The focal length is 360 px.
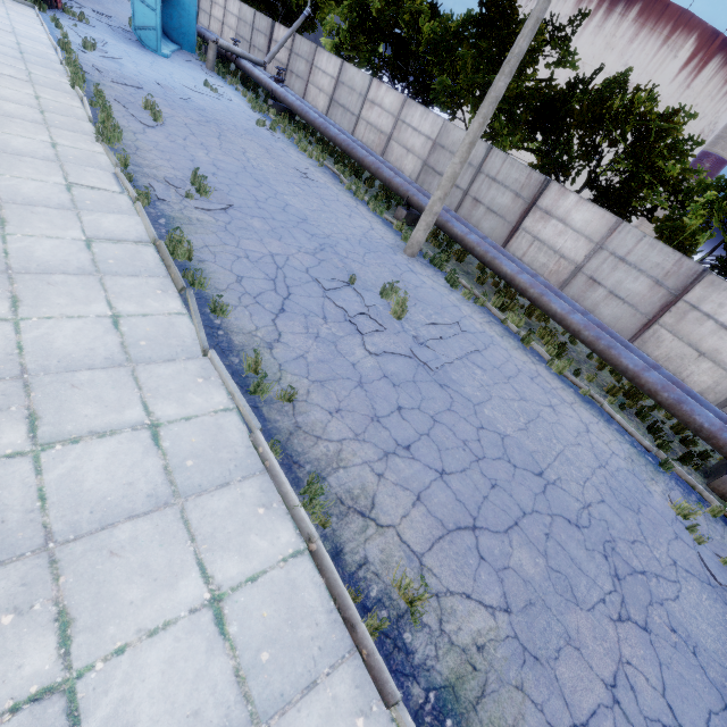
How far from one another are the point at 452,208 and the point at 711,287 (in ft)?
31.6

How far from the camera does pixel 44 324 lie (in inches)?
180

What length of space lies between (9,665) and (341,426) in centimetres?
373

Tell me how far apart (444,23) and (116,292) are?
82.7ft

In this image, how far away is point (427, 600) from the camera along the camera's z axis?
401 cm

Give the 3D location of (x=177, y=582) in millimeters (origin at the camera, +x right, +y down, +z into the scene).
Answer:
(-1643, 1934, 3215)

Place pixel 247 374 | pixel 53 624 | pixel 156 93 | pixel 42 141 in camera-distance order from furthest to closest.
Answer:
pixel 156 93 → pixel 42 141 → pixel 247 374 → pixel 53 624

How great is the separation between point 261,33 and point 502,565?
34.1m

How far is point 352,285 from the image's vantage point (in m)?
8.88

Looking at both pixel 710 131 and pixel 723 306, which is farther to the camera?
pixel 710 131

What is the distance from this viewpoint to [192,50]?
23688 millimetres

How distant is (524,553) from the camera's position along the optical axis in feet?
16.5

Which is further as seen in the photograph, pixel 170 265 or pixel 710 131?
pixel 710 131

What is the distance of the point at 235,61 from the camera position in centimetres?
2272

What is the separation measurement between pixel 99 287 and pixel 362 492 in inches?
191

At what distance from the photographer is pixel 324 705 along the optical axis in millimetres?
3014

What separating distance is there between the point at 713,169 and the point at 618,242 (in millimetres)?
62023

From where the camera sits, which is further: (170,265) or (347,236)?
(347,236)

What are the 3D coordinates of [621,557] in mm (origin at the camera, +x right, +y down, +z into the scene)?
(4113, 3082, 5785)

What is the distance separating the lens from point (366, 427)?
5.55m

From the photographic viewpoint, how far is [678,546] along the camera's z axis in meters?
6.60

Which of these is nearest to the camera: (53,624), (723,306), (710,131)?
(53,624)

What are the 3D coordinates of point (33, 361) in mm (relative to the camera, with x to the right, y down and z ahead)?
(-3766, -19, 4148)
